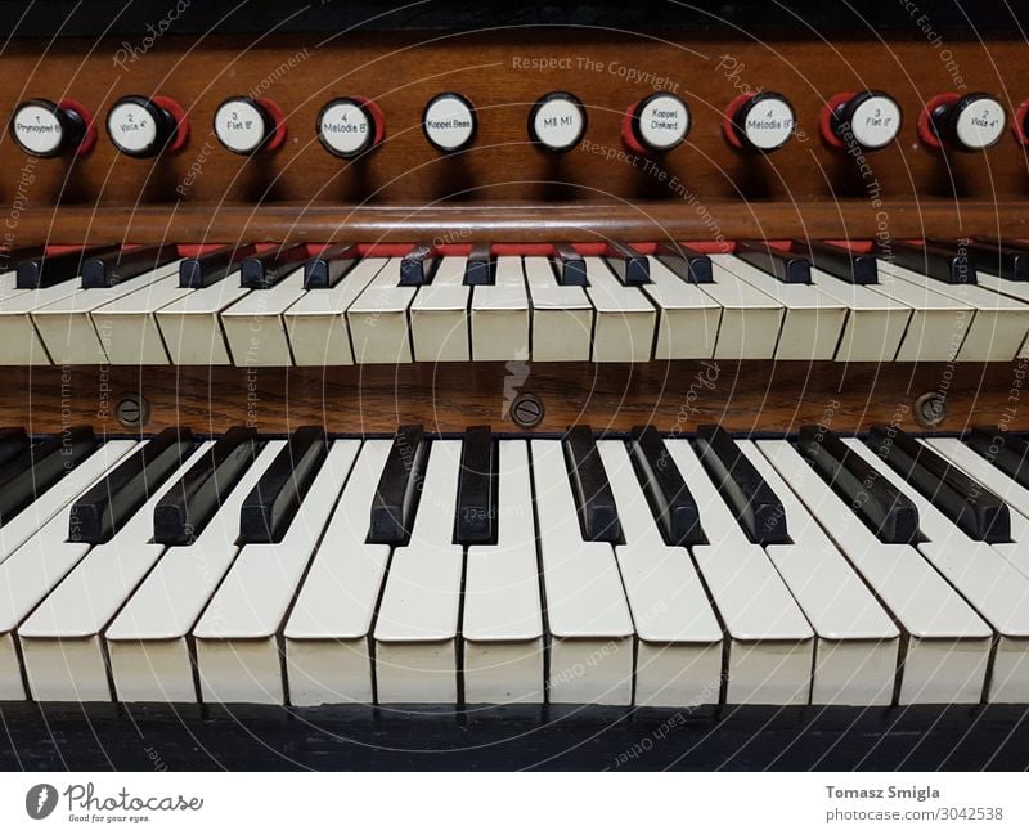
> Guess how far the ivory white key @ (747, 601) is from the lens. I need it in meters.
0.287 m
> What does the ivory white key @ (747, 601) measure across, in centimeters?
2.0 cm
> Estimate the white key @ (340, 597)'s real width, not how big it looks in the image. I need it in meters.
0.022 m
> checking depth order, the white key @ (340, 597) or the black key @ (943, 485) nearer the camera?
The white key
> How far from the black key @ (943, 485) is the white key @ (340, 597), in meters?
0.207 m
